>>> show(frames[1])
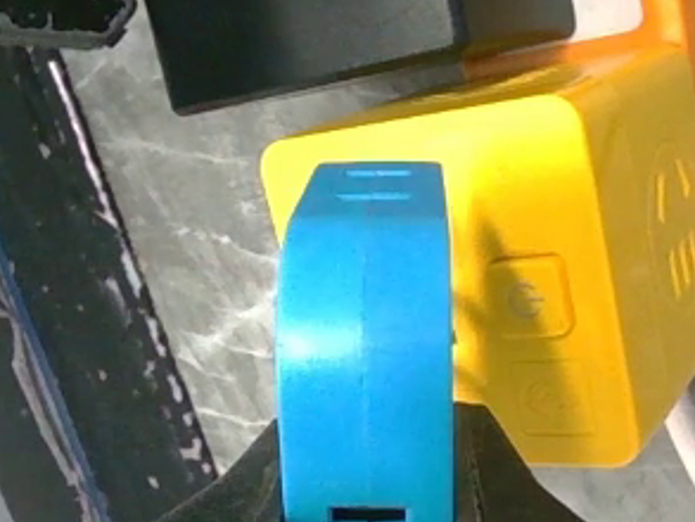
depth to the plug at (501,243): 15.5 centimetres
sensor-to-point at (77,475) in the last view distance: 38.1 centimetres
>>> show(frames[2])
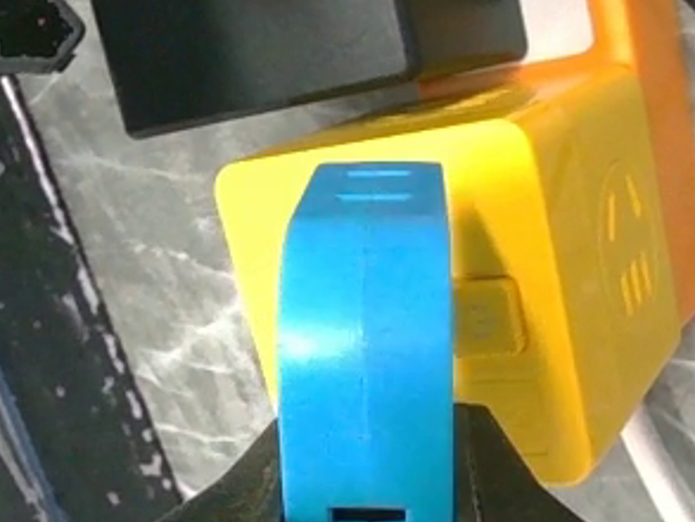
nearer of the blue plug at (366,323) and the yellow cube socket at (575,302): The blue plug
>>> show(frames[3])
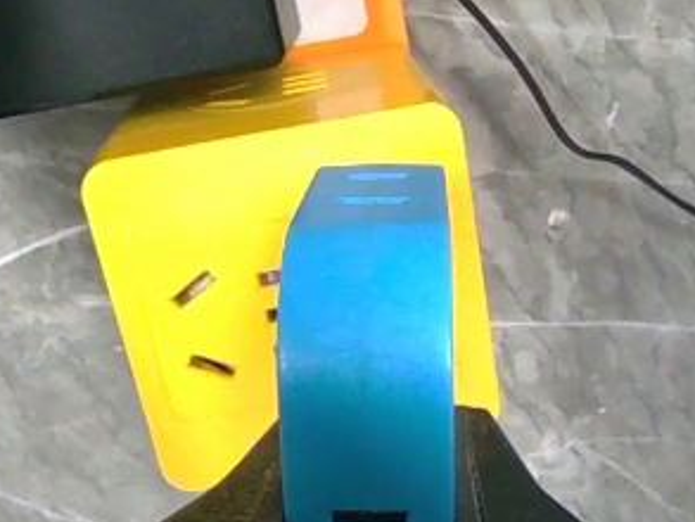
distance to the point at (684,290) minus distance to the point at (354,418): 17.1 centimetres
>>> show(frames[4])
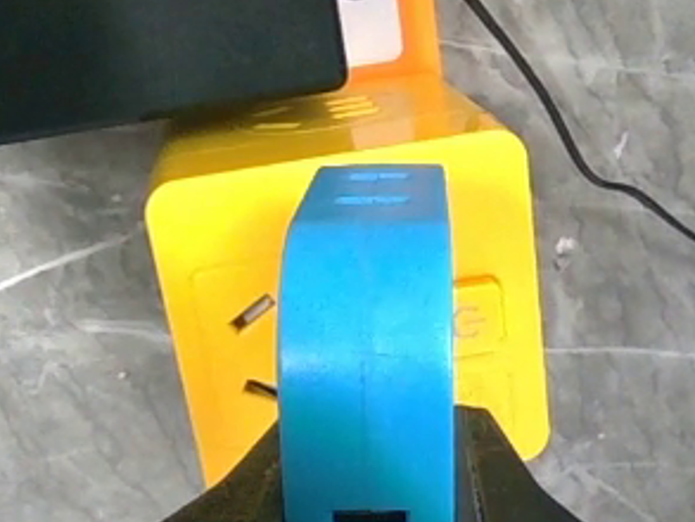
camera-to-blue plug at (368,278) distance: 9.6 centimetres
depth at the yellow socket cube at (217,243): 15.7 centimetres
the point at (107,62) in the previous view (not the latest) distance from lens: 16.9 centimetres
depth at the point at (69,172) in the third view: 25.2 centimetres
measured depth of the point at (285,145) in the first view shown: 17.4 centimetres
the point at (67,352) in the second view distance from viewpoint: 35.5 centimetres
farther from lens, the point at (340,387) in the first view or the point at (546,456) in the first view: The point at (546,456) in the first view
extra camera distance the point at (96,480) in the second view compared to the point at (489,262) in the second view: 21.0 centimetres
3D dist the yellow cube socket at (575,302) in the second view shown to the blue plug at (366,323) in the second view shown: 6.9 centimetres
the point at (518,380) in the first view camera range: 16.1 centimetres
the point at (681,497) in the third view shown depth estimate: 28.6 centimetres
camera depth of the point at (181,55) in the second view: 19.7 centimetres
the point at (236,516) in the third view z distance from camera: 9.9 centimetres
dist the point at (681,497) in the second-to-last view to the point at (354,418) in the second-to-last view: 22.0 centimetres
